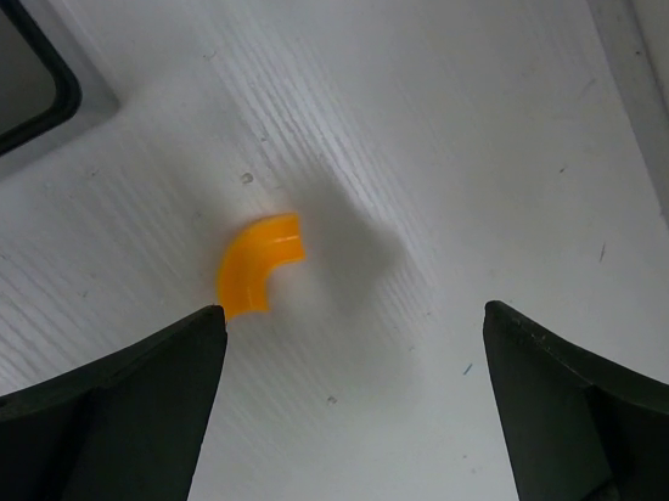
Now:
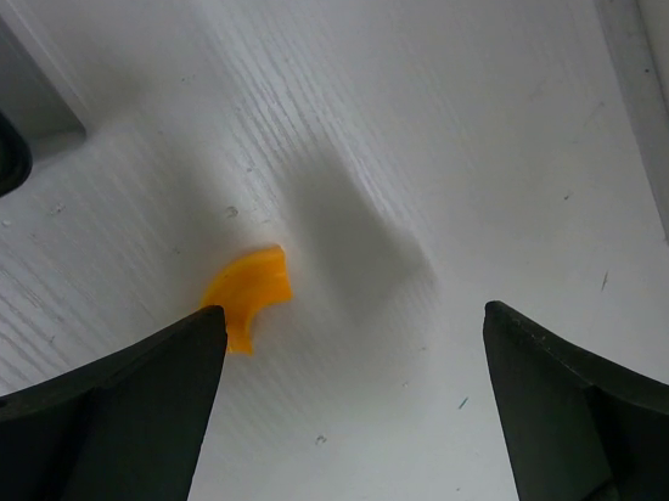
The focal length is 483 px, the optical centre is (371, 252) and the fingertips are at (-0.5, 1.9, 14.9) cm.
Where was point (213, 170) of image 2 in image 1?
[231, 139]
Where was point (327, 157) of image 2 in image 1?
[335, 132]
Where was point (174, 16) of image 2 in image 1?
out of view
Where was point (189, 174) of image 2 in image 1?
[209, 142]
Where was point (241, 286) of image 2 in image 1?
[257, 248]
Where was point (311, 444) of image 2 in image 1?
[323, 405]
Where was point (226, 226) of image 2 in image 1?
[243, 192]
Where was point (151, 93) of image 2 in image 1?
[176, 66]
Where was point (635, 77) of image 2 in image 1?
[626, 58]
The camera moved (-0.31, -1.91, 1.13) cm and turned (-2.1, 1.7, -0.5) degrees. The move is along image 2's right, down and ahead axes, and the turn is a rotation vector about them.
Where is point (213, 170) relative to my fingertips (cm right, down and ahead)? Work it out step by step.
In image 1: (231, 139)
Lens distortion: small
Without the rotation = (231, 139) rotated by (2.1, -1.7, 0.5) degrees = (215, 118)
Parallax in y = 118 - 170 = -52 px
Pixels from centre = 118 - 252 = -134 px
Depth = (focal length * move down - pixels from centre * move ahead) / parallax = (483 * (-1.91) - (-134) * 1.13) / (-52) = (-922.53 - (-151.42)) / (-52) = -771.11 / (-52) = 14.8 cm
Right of the camera = (x - centre x) * depth / focal length = (213 - 371) * 14.8 / 483 = -4.8 cm
Down from the camera = (y - centre y) * depth / focal length = (170 - 252) * 14.8 / 483 = -2.5 cm
Offset = (right, down, depth) - fingertips = (-4.8, -2.5, 14.8) - (-0.5, 1.9, 14.9) = (-4.3, -4.4, -0.1) cm
Would closing now pinch that exact spot? no
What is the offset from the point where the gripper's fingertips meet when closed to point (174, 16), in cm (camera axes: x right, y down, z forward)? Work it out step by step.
In image 1: out of view, so can't triangulate
Depth ≈ 13.2 cm
Right of the camera ≈ -5.4 cm
Down from the camera ≈ -6.6 cm
Offset = (right, down, depth) - fingertips = (-5.4, -6.6, 13.2) - (-0.5, 1.9, 14.9) = (-4.9, -8.5, -1.7) cm
Would closing now pinch that exact spot? no
